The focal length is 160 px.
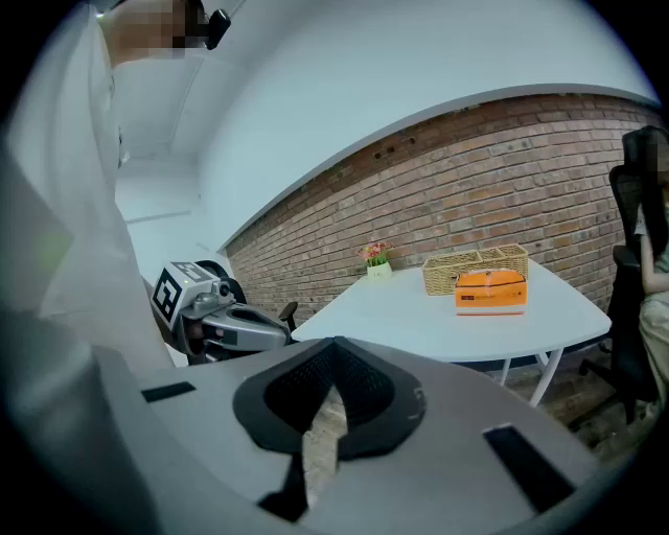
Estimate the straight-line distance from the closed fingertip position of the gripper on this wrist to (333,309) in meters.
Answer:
0.499

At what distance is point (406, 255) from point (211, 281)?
0.824 m

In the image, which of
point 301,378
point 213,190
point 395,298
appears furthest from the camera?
point 213,190

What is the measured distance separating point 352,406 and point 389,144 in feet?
3.187

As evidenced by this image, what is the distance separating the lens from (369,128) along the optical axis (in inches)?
23.12

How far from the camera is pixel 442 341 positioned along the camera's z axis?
263mm

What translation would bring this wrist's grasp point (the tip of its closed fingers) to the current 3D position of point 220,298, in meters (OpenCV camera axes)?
(-0.160, -0.006, 0.089)

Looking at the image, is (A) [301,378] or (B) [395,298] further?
(B) [395,298]

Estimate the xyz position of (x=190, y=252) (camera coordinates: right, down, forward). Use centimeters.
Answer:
(-218.3, -20.0, 188.6)

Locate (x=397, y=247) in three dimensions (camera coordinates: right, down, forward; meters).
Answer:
(0.333, -0.100, 0.813)

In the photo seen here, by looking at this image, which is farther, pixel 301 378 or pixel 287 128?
pixel 287 128

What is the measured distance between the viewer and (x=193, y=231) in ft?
6.450

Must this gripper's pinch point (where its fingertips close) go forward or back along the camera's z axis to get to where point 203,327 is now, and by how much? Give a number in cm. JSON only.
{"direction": "forward", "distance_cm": 4.4}

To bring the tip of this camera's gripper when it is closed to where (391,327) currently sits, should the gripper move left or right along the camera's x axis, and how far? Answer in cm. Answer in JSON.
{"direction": "right", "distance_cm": 14.9}

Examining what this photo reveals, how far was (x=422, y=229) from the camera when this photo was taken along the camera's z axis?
71.9 centimetres

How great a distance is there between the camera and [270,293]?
1681mm

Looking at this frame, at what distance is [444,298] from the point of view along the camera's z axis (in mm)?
401

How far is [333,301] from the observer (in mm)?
677

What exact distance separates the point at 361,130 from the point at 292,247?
0.957 metres

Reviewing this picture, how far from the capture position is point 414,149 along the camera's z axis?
626mm

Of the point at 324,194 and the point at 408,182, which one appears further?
the point at 324,194

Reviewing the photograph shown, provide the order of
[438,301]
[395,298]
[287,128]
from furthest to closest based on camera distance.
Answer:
1. [287,128]
2. [395,298]
3. [438,301]

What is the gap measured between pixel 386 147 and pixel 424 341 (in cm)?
87.7

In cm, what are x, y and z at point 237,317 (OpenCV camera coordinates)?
(-14.3, 7.5, 20.4)

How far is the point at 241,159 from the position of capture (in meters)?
1.179

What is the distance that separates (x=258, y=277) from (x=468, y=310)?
188.7 centimetres

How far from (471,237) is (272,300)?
71.64 inches
